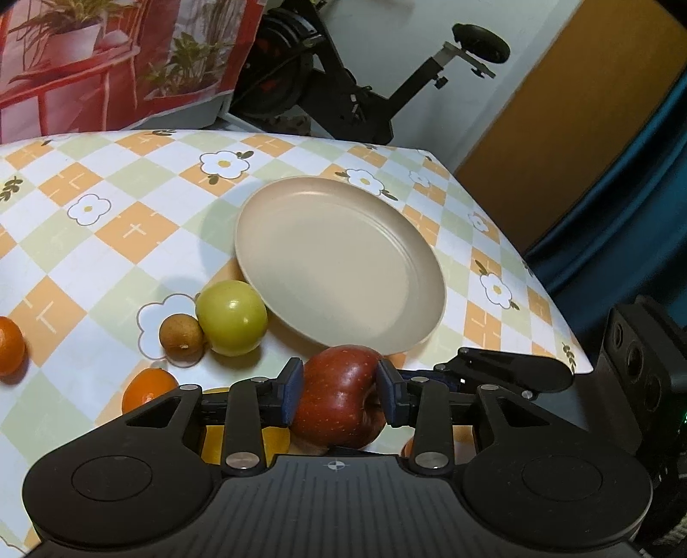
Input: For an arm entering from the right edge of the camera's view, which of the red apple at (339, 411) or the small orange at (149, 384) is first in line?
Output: The red apple.
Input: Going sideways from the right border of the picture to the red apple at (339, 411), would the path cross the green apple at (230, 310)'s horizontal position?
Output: No.
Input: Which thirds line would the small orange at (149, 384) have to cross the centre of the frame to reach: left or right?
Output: Right.
